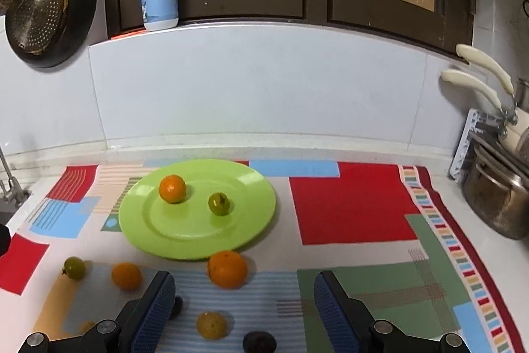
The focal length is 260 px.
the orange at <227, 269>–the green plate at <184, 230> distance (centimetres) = 10.6
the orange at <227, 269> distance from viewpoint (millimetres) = 250
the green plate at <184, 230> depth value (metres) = 0.332
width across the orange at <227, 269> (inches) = 1.5
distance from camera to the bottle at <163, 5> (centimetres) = 31.1
